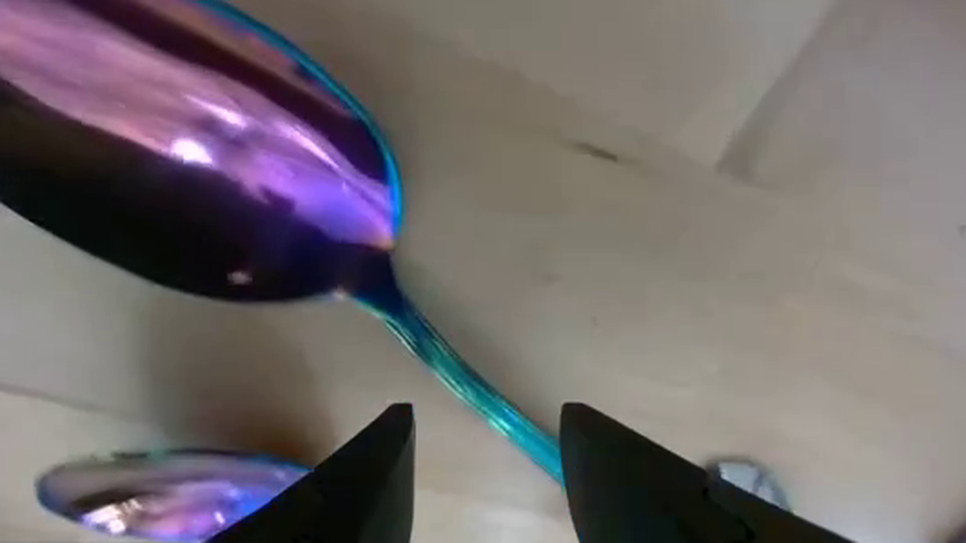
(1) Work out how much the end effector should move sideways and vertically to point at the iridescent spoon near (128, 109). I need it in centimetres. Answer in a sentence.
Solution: To line the gripper up with the iridescent spoon near (128, 109), it should move 5.3 cm left and 5.5 cm up.
